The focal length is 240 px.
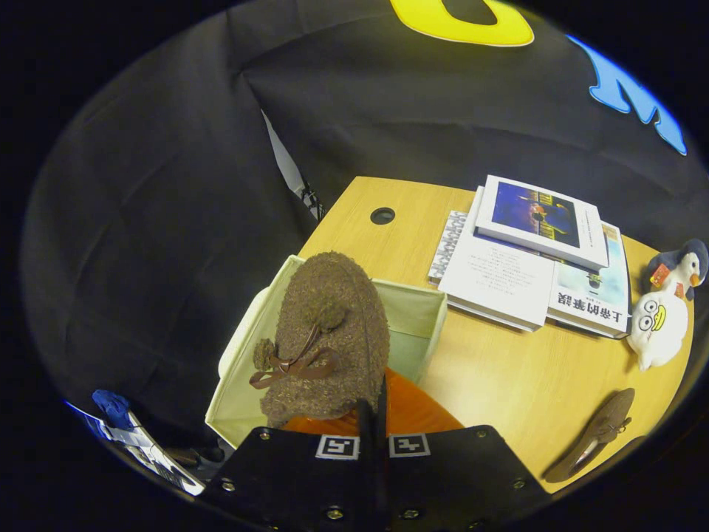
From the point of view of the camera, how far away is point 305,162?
778mm

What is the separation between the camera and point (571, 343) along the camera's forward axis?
10.10 inches

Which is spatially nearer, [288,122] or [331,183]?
[288,122]

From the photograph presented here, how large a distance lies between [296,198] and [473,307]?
0.789 meters

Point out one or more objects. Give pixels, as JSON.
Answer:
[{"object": "open cream fabric storage box", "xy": [422, 318]}, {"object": "fuzzy brown bow-laced shoe", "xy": [330, 336]}]

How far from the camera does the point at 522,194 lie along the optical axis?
0.341m

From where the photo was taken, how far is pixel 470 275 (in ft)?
1.041

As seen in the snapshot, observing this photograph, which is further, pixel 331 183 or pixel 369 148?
pixel 331 183

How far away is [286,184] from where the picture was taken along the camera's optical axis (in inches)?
32.95

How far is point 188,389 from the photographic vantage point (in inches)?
25.53

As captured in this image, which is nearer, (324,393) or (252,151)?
(324,393)

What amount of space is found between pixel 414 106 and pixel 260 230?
662mm

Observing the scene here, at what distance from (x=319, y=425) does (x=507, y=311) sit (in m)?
0.293

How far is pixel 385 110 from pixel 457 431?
0.664m

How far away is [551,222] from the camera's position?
0.953 ft

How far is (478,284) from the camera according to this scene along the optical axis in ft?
1.006

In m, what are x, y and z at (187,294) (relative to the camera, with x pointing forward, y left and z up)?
(0.655, 0.549, -0.098)

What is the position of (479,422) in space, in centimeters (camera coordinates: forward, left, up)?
(24.2, -17.5, -25.8)
